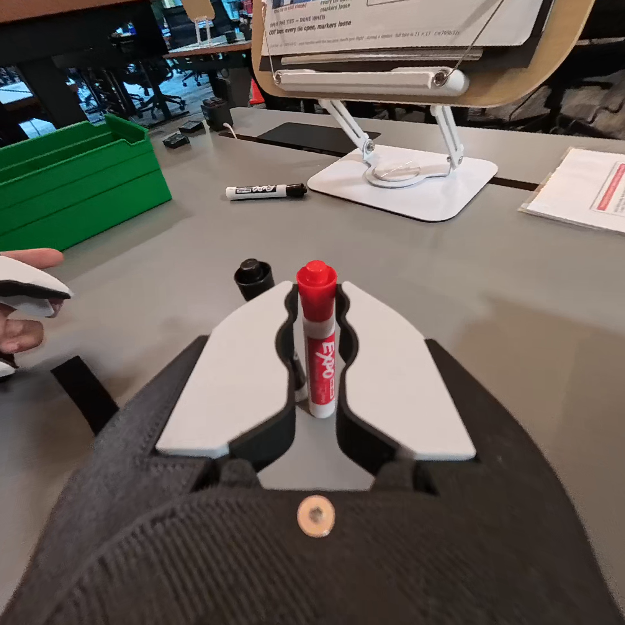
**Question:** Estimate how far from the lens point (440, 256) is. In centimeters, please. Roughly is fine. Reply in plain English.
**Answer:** Relative to the camera, point (440, 256) sits at a depth of 31 centimetres.

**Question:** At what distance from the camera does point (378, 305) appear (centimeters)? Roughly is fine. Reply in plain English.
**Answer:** In this image, the depth of point (378, 305) is roughly 11 centimetres.

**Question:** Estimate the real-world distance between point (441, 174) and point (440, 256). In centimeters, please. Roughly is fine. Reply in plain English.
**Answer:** Between point (441, 174) and point (440, 256), the distance is 16 centimetres.

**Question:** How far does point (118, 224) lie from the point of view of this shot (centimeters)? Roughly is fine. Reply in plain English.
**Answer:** The estimated depth of point (118, 224) from the camera is 47 centimetres.

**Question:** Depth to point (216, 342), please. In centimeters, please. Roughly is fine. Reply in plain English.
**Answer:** The picture puts point (216, 342) at a depth of 9 centimetres.

